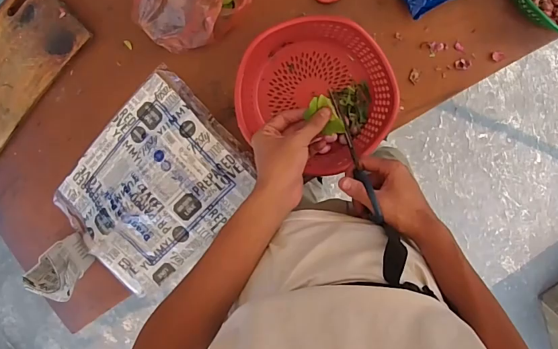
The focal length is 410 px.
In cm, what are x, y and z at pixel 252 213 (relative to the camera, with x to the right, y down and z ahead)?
(-2.8, 4.1, 43.7)

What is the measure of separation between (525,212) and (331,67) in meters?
1.267

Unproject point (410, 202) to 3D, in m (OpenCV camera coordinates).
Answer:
(0.156, 0.032, 0.476)

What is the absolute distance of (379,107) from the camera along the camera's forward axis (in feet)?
2.017

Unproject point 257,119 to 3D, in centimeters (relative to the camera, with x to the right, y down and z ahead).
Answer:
(-3.4, -8.7, 64.3)

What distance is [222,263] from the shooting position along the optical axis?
42.3 cm

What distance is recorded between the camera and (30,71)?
2.004 ft

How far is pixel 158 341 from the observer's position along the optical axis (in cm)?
39.2

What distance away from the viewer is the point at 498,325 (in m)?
0.382

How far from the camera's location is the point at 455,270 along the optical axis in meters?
0.427

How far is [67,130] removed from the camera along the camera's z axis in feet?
2.136

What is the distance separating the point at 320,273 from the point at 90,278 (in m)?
0.497

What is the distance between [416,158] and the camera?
1424 millimetres

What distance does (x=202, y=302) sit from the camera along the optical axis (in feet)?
1.348

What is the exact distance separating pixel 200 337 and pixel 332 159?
13.94 inches

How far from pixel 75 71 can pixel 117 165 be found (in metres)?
0.183
